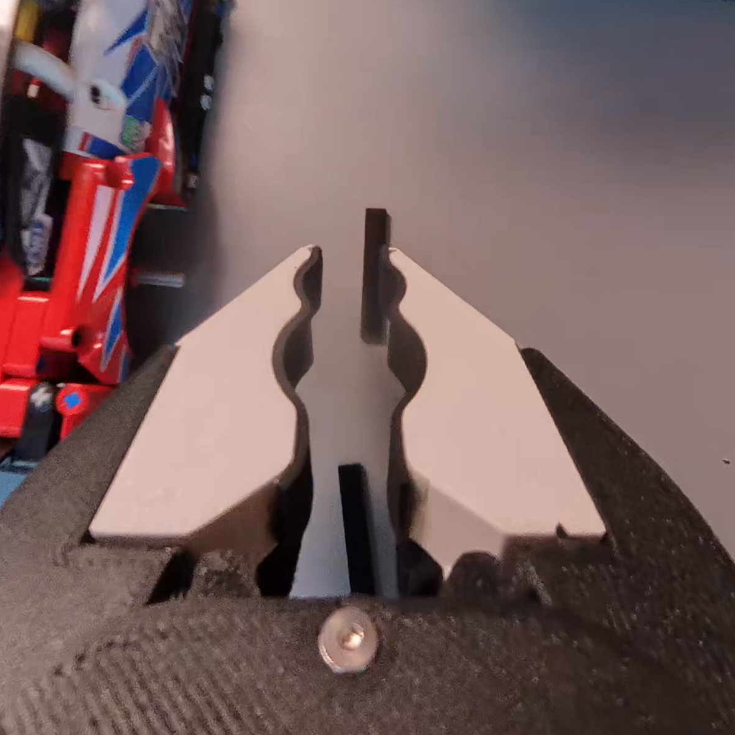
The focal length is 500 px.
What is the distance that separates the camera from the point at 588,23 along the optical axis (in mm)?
184

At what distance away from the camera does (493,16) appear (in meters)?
0.183

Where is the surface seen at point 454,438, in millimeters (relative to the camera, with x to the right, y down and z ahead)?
(13, 10, 80)

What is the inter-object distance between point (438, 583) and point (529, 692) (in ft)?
0.431

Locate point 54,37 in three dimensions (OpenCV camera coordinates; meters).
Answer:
(-0.093, -0.098, 0.131)

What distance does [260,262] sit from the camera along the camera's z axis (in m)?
0.179

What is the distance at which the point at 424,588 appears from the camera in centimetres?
17.7

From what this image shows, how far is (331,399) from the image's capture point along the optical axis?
0.179m

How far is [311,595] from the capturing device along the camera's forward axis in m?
0.177

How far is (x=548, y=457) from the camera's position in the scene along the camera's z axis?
0.078 meters

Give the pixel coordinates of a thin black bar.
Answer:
[374, 275]

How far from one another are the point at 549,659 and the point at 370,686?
1.8 cm

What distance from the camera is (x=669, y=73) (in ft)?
0.604

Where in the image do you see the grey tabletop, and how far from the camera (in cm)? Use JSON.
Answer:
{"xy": [626, 220], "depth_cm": 18.3}
